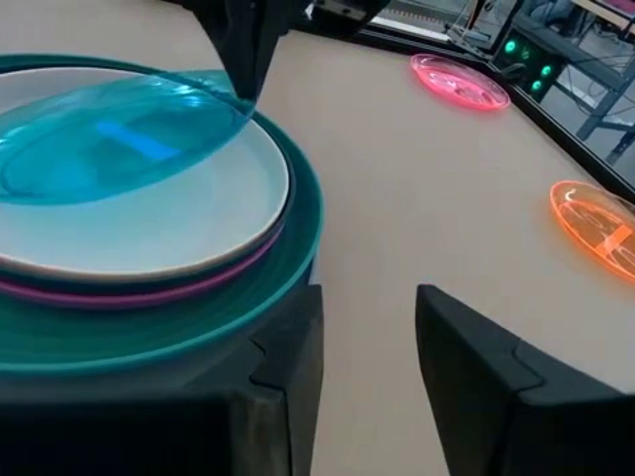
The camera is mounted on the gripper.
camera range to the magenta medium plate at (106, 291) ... 18.4 cm.
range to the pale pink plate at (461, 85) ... 63.3 cm.
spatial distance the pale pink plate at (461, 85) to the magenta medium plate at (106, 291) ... 59.7 cm.
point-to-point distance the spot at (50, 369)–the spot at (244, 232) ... 10.5 cm.
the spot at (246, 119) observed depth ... 29.1 cm.
